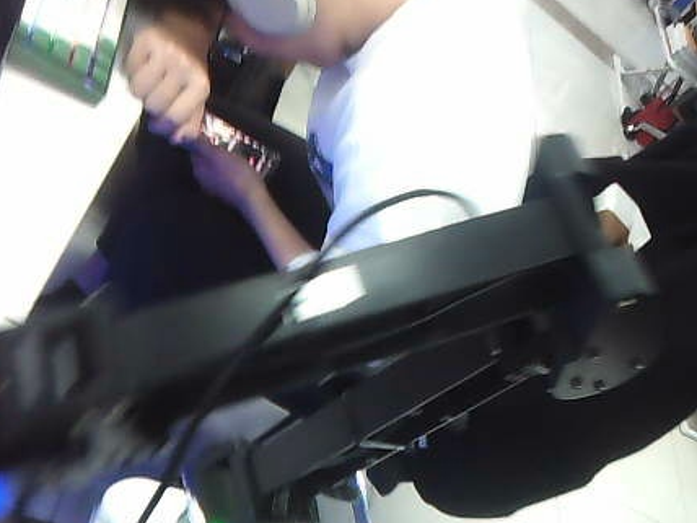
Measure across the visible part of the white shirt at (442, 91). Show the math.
Actual size ≈ 28.2 cm
Endpoints: (311, 112), (532, 78)
Size in pixels = √((532 − 311)² + (112 − 78)²) = 224 px
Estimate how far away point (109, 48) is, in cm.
76.9
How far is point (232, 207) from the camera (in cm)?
105.6
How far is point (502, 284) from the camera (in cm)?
32.3
